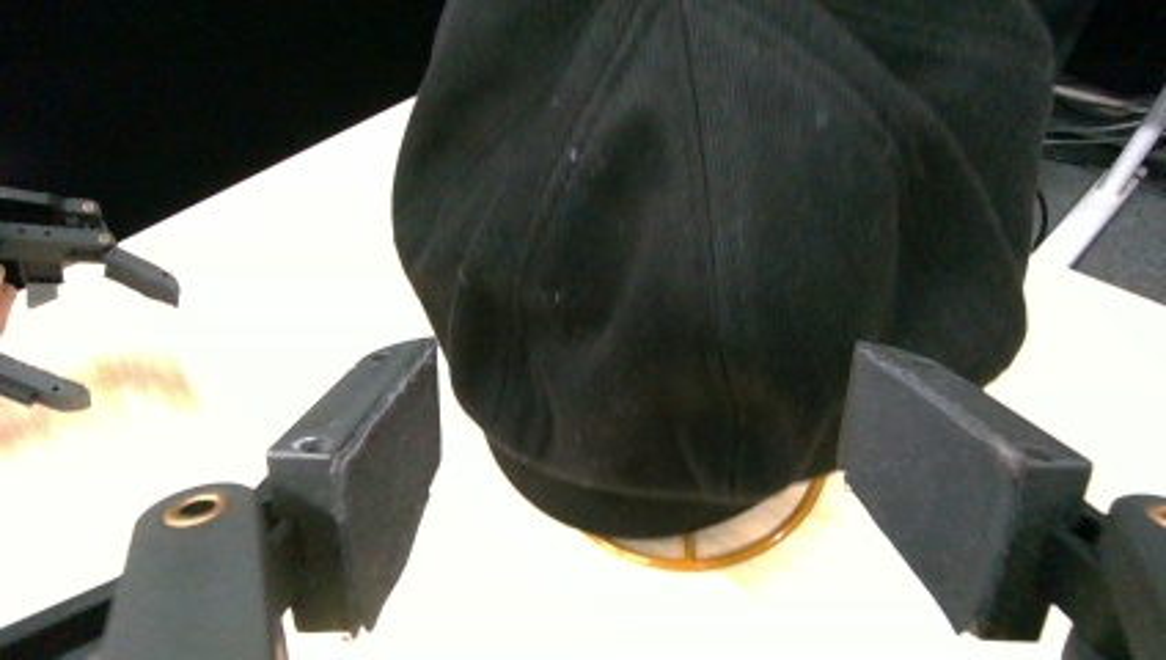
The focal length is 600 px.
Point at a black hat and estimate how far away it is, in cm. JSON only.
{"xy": [713, 185], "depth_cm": 13.1}
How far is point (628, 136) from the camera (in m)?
0.14
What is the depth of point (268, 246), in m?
0.50
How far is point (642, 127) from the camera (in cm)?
13.5
